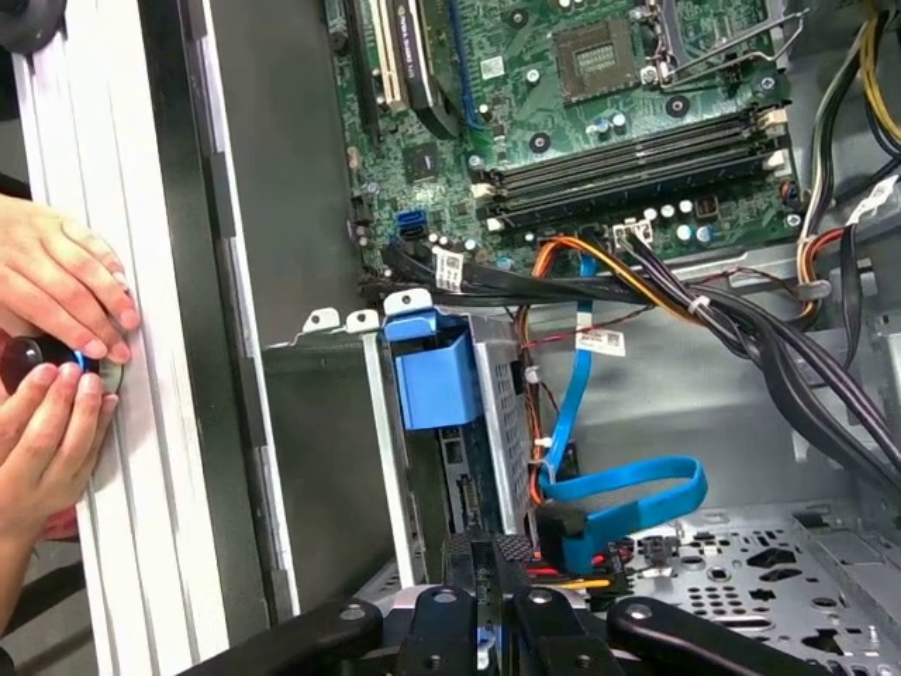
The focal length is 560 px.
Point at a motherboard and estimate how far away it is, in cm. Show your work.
Location: (511, 126)
Endpoints: (345, 137), (787, 137)
Size in pixels = 787 - 345 = 442 px
Real size ≈ 25.0 cm
Depth = focal length * real size / size in pixels = 560 * 25.0 / 442 = 31.7 cm
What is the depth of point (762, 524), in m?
0.30
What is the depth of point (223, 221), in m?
0.20
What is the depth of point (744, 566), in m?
0.26
